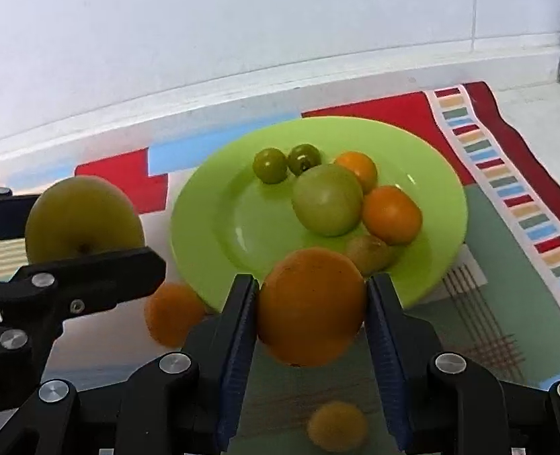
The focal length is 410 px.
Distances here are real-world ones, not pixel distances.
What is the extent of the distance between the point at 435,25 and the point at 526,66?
128 millimetres

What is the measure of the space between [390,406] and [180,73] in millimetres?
367

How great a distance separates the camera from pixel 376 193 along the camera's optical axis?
269mm

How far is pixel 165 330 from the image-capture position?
0.24 m

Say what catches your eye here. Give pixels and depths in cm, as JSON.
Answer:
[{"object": "big green fruit", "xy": [327, 209], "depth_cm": 27.3}, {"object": "small orange", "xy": [173, 313], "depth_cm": 24.0}, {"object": "green plate", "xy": [232, 229], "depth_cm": 31.7}, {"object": "small yellowish fruit", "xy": [337, 427], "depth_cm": 18.8}]

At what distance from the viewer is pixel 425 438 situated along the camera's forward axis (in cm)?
6.8

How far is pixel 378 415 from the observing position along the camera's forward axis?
0.685 feet

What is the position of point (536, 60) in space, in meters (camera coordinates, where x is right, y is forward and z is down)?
(0.296, 0.382, -0.185)

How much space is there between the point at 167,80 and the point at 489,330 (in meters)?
0.35

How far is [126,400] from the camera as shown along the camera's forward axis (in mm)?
71

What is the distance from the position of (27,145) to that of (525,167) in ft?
1.67

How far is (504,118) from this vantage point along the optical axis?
0.37 m

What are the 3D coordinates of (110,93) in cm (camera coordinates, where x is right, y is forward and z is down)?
(-17.3, 37.6, -12.9)

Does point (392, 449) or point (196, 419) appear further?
point (392, 449)

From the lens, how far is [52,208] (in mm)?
135

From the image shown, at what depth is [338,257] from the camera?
0.11 metres

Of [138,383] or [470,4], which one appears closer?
[138,383]

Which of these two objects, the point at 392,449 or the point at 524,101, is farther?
the point at 524,101
